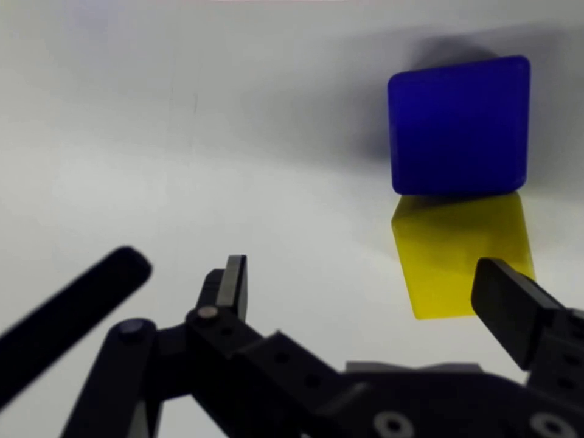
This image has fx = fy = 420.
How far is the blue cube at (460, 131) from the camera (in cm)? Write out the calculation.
Actual size ≈ 4.9 cm
Edges: (458, 65), (463, 195)
Size in the image = √((463 − 458)² + (195 − 65)²) = 130 px
Depth = focal length × actual size ÷ size in the image = 420 × 4.9 ÷ 130 = 15.8 cm
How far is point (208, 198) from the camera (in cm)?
27.0
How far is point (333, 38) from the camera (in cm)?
21.3
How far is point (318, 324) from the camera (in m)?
0.267
